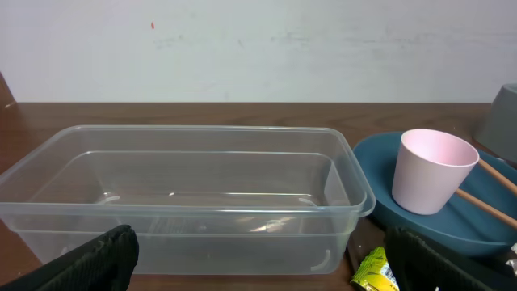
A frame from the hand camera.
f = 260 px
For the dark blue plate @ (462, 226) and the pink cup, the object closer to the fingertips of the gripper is the pink cup.
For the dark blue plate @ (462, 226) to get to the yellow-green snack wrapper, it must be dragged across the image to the left.
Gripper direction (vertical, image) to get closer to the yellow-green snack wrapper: down.
